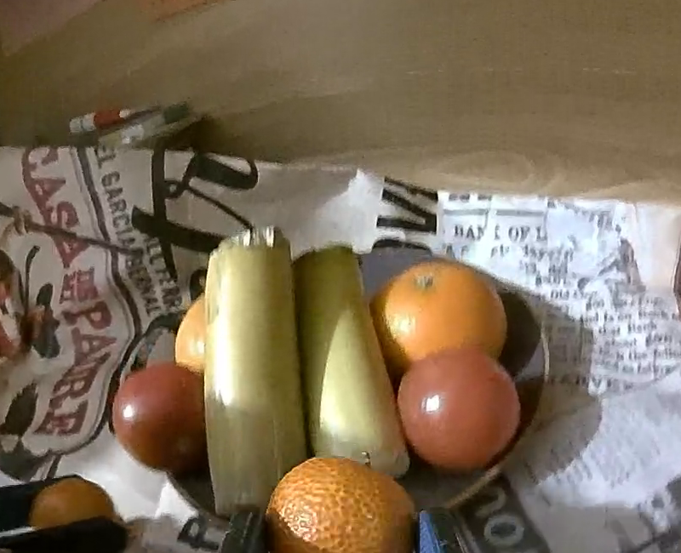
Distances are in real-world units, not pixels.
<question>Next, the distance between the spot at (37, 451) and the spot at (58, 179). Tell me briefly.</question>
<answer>roughly 174 mm</answer>
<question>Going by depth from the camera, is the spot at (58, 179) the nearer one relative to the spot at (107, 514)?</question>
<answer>no</answer>
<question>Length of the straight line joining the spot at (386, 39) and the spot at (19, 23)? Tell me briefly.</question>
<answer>approx 337 mm</answer>
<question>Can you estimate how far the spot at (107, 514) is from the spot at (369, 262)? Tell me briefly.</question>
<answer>Roughly 209 mm in a straight line.</answer>
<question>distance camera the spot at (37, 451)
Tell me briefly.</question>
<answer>Around 271 mm.</answer>
